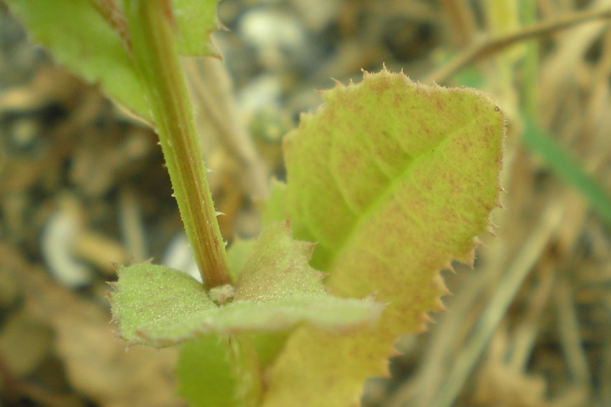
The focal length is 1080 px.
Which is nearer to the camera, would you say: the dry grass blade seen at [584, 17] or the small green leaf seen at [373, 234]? small green leaf
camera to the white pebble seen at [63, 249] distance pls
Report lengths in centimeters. 17.5
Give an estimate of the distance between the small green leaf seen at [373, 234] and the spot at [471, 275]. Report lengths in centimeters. 6.6
